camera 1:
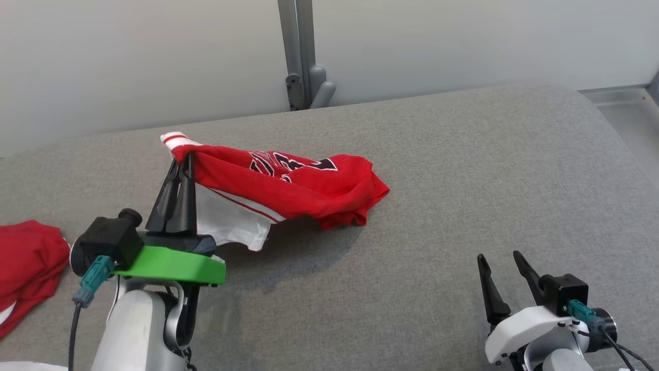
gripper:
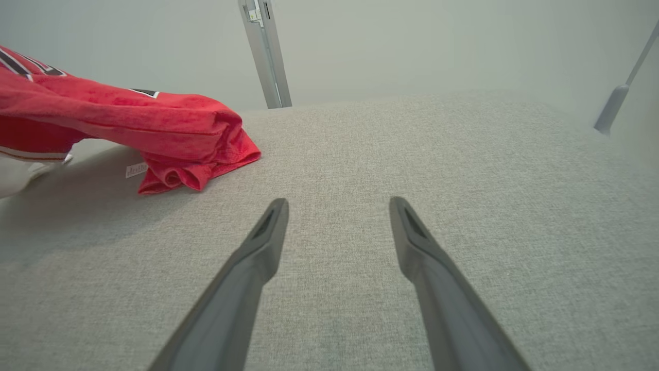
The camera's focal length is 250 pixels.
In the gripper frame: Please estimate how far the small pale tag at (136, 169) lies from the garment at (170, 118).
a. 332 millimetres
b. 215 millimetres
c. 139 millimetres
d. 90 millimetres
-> c.
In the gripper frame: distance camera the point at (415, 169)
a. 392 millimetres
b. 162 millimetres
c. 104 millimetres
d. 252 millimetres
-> d.
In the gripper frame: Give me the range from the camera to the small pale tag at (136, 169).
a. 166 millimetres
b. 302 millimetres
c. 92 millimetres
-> b.
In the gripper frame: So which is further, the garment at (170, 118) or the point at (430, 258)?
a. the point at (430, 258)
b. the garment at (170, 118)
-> b.
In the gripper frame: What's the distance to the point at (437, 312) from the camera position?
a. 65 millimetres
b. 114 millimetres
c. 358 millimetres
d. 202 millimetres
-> a.
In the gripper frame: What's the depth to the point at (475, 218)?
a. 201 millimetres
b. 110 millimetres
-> a.
